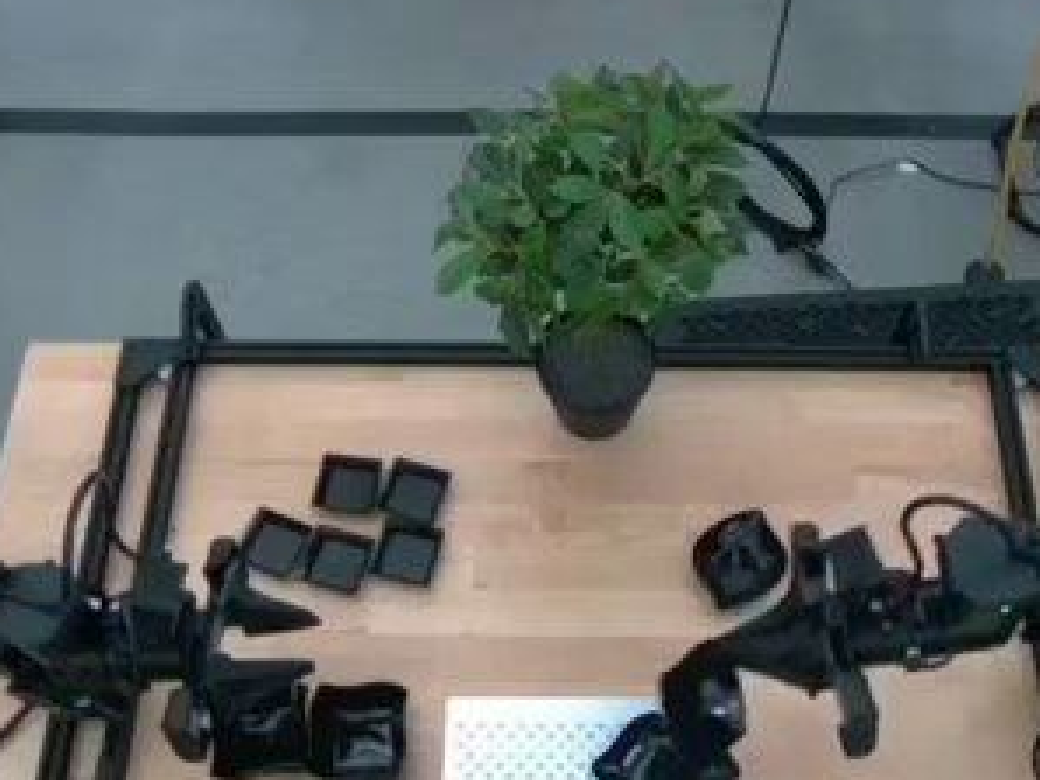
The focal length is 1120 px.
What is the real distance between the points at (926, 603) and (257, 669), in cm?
48.8
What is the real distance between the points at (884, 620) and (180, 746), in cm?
49.9
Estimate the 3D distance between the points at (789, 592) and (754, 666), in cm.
5.7
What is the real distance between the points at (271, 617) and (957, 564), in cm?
51.6
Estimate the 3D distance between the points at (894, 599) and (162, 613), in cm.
50.6
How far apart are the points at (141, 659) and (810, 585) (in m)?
0.496
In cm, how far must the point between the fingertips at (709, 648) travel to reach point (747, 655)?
2.7
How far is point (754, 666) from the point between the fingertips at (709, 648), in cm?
3.4
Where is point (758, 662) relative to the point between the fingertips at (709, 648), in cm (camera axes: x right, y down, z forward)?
3.4, 0.9, -0.5
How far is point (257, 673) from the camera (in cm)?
83.7
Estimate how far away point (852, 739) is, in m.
0.717
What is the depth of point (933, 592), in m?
0.765
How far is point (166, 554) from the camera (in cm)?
82.6
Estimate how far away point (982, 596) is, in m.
0.697
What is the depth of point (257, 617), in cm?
88.6
